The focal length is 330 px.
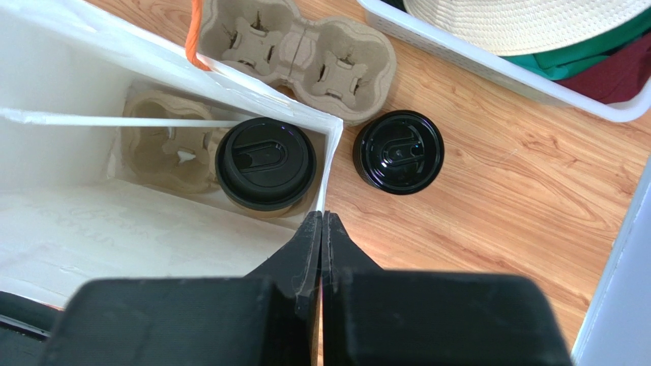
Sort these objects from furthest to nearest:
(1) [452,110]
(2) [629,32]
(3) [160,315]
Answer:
(1) [452,110], (2) [629,32], (3) [160,315]

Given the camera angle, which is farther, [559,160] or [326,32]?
[559,160]

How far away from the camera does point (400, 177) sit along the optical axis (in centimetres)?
35.8

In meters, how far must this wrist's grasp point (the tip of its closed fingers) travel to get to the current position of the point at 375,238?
0.29

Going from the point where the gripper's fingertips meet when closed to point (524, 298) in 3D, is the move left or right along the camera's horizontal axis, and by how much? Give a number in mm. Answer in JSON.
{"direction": "right", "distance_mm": 21}

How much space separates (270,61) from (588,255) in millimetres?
501

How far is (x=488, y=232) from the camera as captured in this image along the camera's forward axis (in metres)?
0.44

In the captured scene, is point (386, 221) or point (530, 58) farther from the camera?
point (386, 221)

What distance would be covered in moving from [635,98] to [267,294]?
468mm

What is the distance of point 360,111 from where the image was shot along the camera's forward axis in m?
0.37

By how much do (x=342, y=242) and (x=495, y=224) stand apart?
408mm

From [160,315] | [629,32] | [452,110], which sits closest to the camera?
[160,315]

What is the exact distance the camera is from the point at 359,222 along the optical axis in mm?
421

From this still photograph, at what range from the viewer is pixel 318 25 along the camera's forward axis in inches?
13.73

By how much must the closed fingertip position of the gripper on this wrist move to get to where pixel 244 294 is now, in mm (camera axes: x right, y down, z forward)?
(-7, -6, -116)

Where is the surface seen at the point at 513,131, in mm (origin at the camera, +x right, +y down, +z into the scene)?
(261, -68, 442)

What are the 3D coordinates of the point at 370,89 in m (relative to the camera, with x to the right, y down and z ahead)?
(0.055, -0.102, 0.364)

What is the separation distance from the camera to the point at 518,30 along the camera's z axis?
315 millimetres

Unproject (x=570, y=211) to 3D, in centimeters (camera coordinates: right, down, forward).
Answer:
(34.7, 4.2, 45.2)

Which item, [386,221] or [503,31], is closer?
[503,31]

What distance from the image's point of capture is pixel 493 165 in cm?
43.9

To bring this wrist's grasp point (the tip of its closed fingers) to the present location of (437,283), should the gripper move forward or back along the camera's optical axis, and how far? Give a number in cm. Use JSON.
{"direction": "back", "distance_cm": 11.6}

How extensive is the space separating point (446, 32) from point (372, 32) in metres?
0.08

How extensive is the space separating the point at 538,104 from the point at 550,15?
0.590 feet

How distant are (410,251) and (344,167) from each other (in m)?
0.14

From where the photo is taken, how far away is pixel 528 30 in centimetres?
31.1

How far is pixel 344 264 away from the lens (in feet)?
0.28
